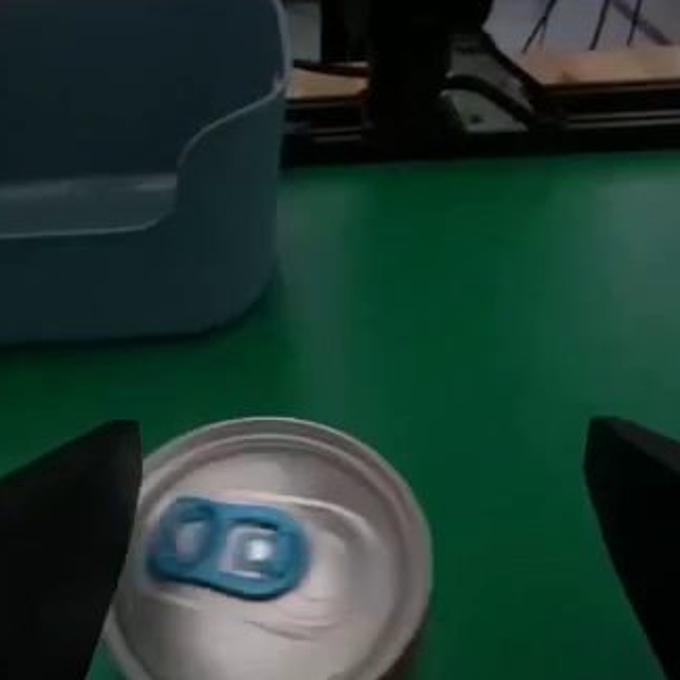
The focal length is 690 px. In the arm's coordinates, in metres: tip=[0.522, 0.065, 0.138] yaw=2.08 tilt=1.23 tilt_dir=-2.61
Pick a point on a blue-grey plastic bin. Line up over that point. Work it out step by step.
Blue-grey plastic bin: at (5, 189)
Spot straight below the gripper: (352, 485)
Gap right in the image ≈ -0.206 m
Gap up in the image ≈ 0.337 m
Image right, in the arm's axes = (cos(yaw), sin(yaw)) = (cos(2.08), sin(2.08)) = (-0.487, 0.873)
Image up, in the arm's axes = (-sin(yaw), cos(yaw)) = (-0.873, -0.487)
Move = gap right × image right + gap up × image up = -0.206 × (-0.487, 0.873) + 0.337 × (-0.873, -0.487) = (-0.194, -0.344) m
Goal = tip + move = (0.522, 0.065) + (-0.194, -0.344) = (0.328, -0.279) m
Length of the move = √((-0.194)² + (-0.344)²) = 0.395 m
Lined up already (within 0.02 m)? 0.395 ≥ 0.02, so no
